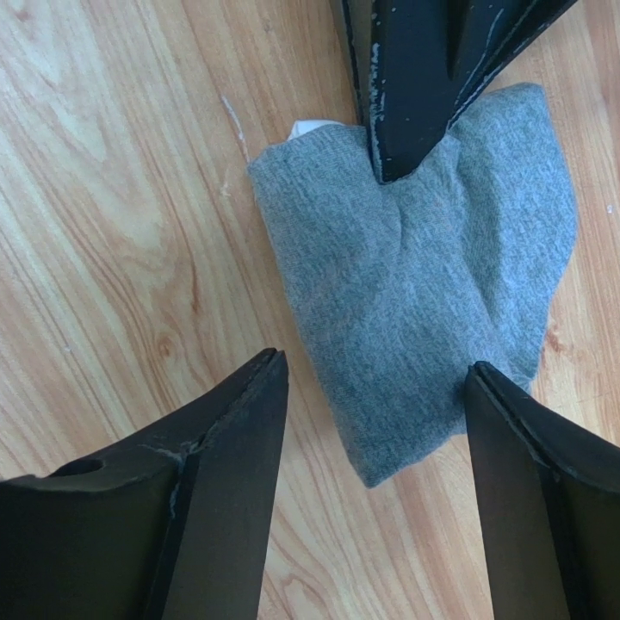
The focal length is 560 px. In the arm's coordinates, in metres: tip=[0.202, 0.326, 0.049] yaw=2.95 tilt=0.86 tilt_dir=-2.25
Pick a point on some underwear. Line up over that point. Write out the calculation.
Underwear: pixel (418, 292)
Where the gripper would land: (377, 371)
Error right in the picture ≈ 0.012 m
Error up in the picture ≈ 0.021 m
Picture right, in the arm's axes = (cos(yaw), sin(yaw)) = (cos(2.95), sin(2.95)) = (-0.982, 0.190)
Picture up, in the arm's axes = (-sin(yaw), cos(yaw)) = (-0.190, -0.982)
Move = error right · picture right + error up · picture up = 0.012 · (-0.982, 0.190) + 0.021 · (-0.190, -0.982) = (-0.016, -0.018) m
Goal = tip + move = (0.202, 0.326) + (-0.016, -0.018) = (0.186, 0.308) m
Length of the move = √((-0.016)² + (-0.018)²) = 0.024 m
Lined up to begin with (within 0.02 m)? 0.024 ≥ 0.02, so no
